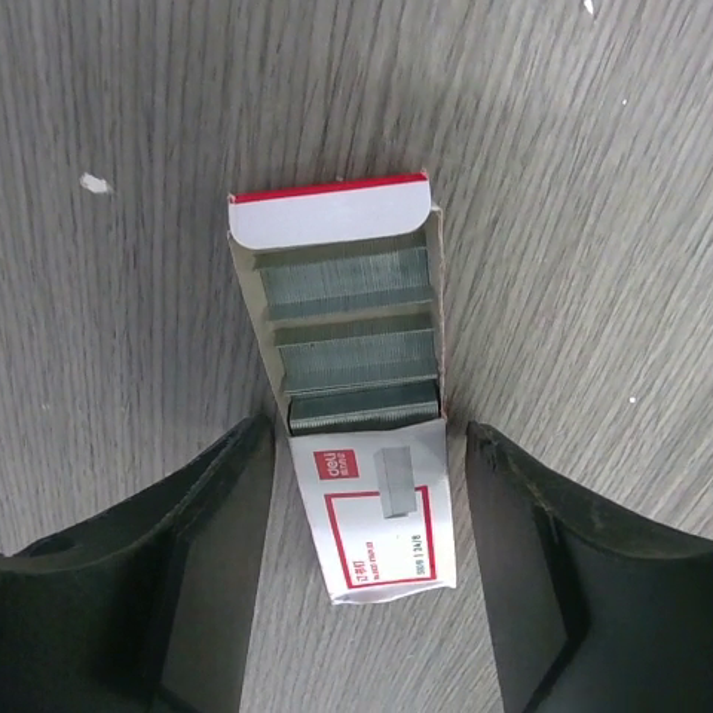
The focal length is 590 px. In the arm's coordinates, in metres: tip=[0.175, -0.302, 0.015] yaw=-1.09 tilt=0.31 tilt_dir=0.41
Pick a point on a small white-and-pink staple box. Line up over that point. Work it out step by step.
Small white-and-pink staple box: at (357, 447)
Going straight down, the gripper lands at: (367, 430)
Offset right in the image ~ -0.002 m
Offset up in the image ~ 0.002 m
Image right, in the arm's axes = (cos(yaw), sin(yaw)) = (cos(-1.09), sin(-1.09)) = (0.462, -0.887)
Image up, in the arm's axes = (-sin(yaw), cos(yaw)) = (0.887, 0.462)
Move = offset right * image right + offset up * image up = -0.002 * (0.462, -0.887) + 0.002 * (0.887, 0.462) = (0.001, 0.003) m
Target = tip + move = (0.175, -0.302) + (0.001, 0.003) = (0.176, -0.299) m
Distance to move = sqrt(0.001**2 + 0.003**2) = 0.003 m
Lined up to begin with (within 0.02 m)? 0.003 < 0.02, so yes
